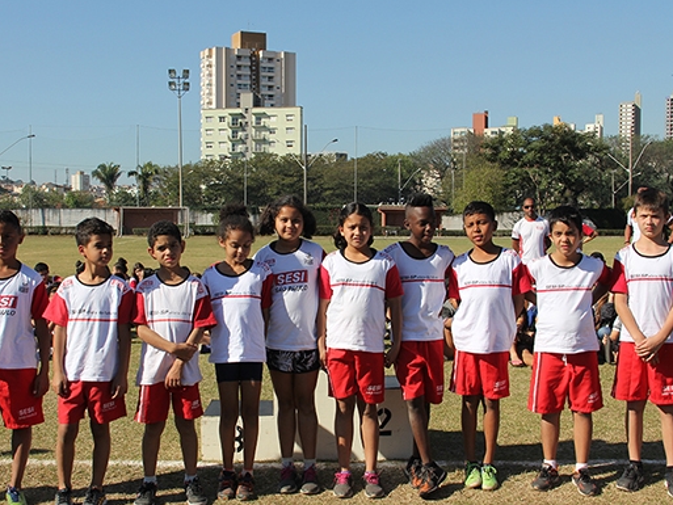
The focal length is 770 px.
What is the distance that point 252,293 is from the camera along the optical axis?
194 inches

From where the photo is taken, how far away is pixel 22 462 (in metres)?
4.70

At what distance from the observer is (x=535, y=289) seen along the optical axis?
5268mm

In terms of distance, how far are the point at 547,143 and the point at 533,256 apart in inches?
2233

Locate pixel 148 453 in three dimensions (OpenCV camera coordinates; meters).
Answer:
(-1.18, 1.27, 4.79)

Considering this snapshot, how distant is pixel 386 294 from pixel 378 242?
36.5 meters

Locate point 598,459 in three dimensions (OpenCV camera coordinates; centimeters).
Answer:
(189, 149, 557)

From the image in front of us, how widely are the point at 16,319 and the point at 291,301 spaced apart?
174cm

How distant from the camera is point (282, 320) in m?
5.02

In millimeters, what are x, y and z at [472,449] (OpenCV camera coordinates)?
(917, 1324, 5173)

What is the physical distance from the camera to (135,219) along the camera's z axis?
60.7 m

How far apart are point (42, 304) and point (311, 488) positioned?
82.0 inches

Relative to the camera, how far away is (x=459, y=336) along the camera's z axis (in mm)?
5191

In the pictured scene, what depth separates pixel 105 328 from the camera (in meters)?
4.71

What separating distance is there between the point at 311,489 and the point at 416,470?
72 cm

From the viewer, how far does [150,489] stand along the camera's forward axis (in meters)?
4.73

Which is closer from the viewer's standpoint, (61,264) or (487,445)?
(487,445)

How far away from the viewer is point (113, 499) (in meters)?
4.84

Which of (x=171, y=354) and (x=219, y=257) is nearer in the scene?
(x=171, y=354)

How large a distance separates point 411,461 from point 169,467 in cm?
174

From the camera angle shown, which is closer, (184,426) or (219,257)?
(184,426)
